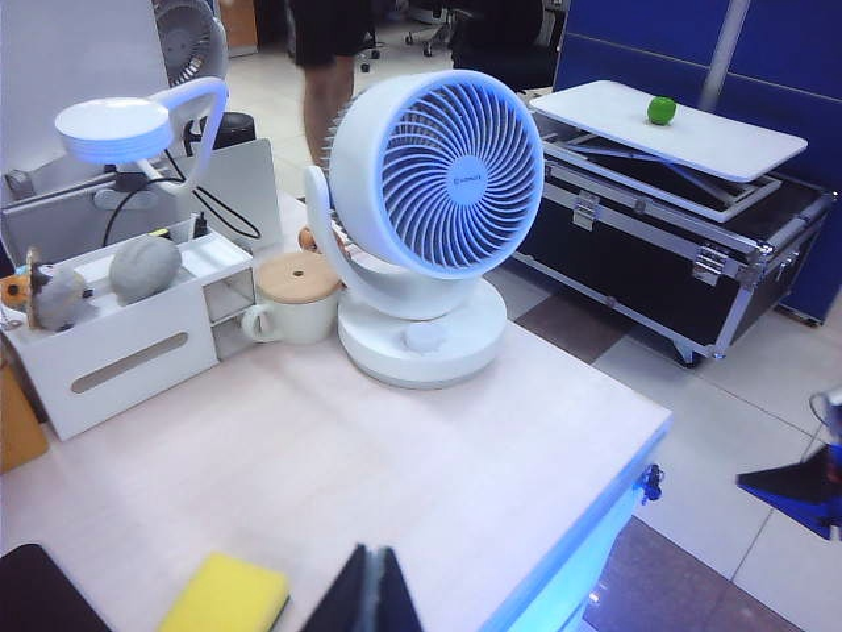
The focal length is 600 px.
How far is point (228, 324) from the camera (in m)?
0.684
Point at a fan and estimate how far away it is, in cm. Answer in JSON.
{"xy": [434, 158], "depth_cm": 54.9}
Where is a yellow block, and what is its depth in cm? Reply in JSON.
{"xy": [232, 595], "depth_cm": 45.0}
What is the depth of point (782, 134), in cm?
181.7
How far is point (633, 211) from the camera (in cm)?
176.5
